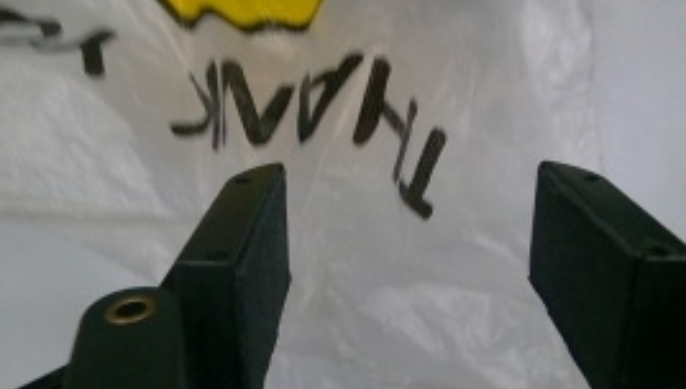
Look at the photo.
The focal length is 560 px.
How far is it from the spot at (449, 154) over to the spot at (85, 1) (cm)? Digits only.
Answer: 17.4
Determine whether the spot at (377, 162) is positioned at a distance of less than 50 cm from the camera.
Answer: yep
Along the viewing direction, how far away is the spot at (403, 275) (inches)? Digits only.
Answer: 7.0
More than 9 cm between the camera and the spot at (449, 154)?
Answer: yep
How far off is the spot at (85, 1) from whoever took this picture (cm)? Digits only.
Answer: 24.6
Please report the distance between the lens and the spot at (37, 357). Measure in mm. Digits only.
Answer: 164
